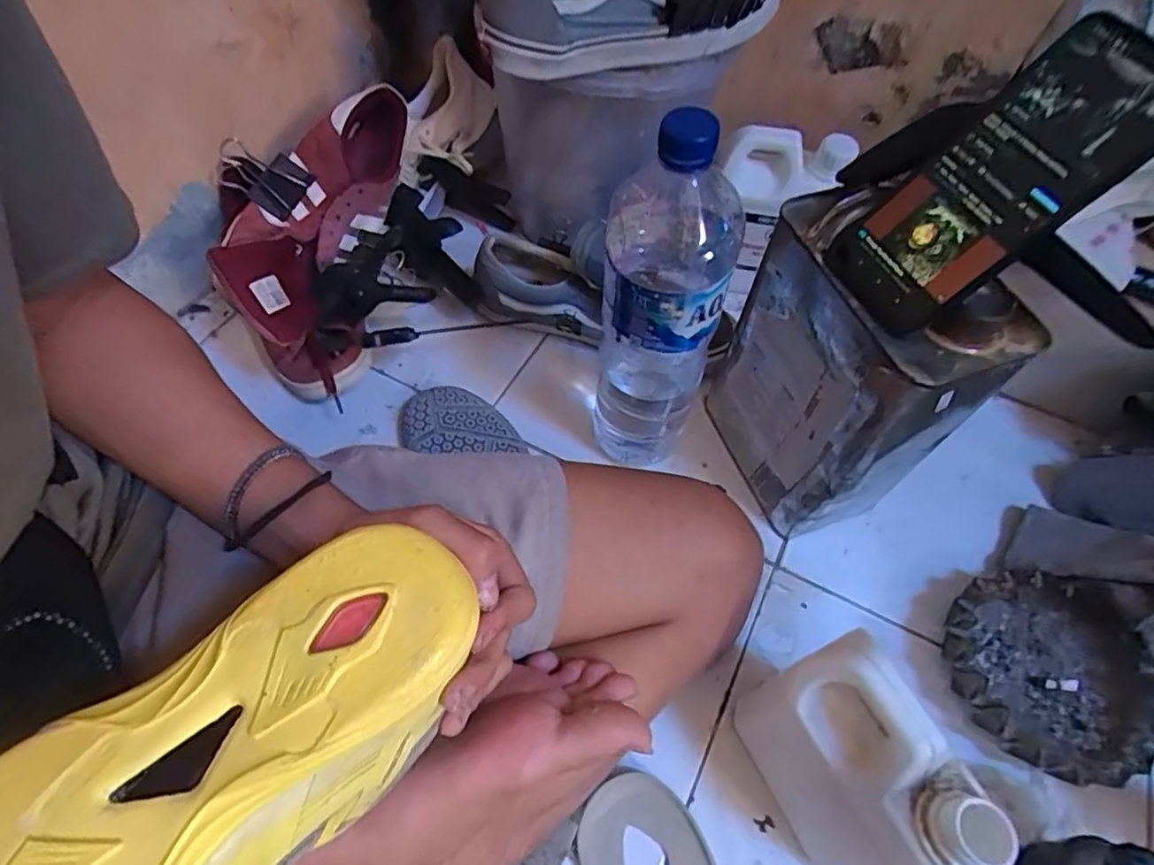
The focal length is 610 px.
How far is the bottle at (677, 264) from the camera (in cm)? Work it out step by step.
Edges: (695, 108), (635, 465)
Actual size parallel to the image plane: about 26.6 cm
Size in the image = sqrt((695 - 635)^2 + (465 - 108)^2) = 362 px
Depth = focal length * actual size / size in the image = 610 * 26.6 / 362 = 44.8 cm
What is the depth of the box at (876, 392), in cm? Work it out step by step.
Edges: (763, 514), (1007, 288)
Actual size parallel to the image plane: about 26.3 cm
Size in the image = sqrt((1007 - 763)^2 + (514 - 288)^2) = 333 px
Depth = focal length * actual size / size in the image = 610 * 26.3 / 333 = 48.2 cm
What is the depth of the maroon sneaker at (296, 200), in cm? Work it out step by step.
Edges: (396, 91), (242, 315)
Actual size parallel to the image plane: about 24.6 cm
Size in the image = sqrt((396 - 242)^2 + (315 - 91)^2) = 272 px
Depth = focal length * actual size / size in the image = 610 * 24.6 / 272 = 55.2 cm
